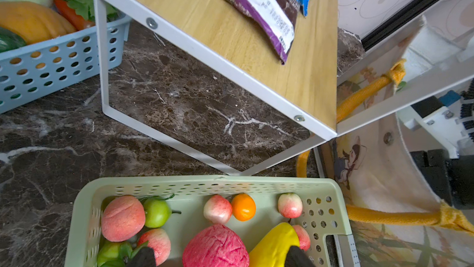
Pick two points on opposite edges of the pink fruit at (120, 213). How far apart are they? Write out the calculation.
Physical size: about 3.7 cm
Edges: (116, 198), (128, 238)
Apparent size = sqrt((128 - 116)^2 + (238 - 198)^2) = 42 px
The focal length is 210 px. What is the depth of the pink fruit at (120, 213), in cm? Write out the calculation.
Depth = focal length * physical size / apparent size = 210 * 3.7 / 42 = 18.5 cm
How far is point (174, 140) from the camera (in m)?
0.283
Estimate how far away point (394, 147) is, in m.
0.233
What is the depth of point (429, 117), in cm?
26.7
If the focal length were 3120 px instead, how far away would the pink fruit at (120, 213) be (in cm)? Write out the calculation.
Depth = focal length * physical size / apparent size = 3120 * 3.7 / 42 = 274.9 cm
